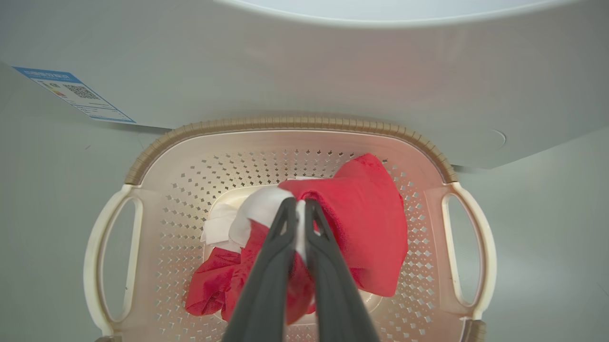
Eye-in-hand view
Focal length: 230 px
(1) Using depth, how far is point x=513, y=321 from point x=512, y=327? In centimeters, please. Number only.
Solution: 1.1
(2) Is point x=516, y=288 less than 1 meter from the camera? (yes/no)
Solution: yes
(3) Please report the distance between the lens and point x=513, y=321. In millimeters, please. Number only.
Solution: 412
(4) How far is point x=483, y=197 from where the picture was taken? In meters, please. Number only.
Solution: 0.435
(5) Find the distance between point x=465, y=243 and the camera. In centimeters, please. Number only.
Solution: 39.9
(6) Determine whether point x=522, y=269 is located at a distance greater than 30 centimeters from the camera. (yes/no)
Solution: yes
